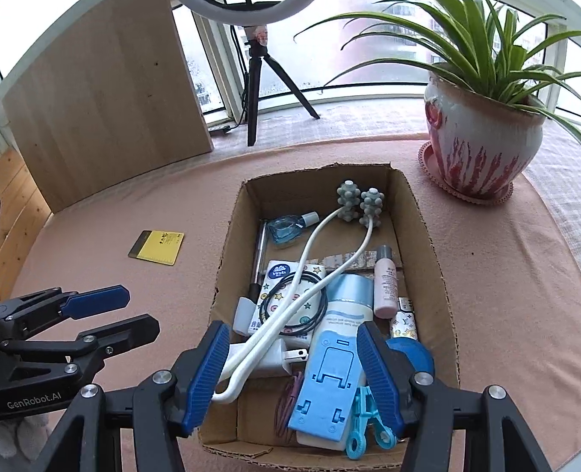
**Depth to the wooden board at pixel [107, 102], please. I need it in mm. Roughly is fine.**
about 378 millimetres

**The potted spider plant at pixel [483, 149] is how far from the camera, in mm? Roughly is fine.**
about 206 millimetres

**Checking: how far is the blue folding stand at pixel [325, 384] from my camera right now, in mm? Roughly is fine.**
about 153 millimetres

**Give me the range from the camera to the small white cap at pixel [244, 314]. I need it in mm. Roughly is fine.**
about 210 millimetres

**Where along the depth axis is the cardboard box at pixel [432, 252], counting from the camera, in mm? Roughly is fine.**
about 181 millimetres

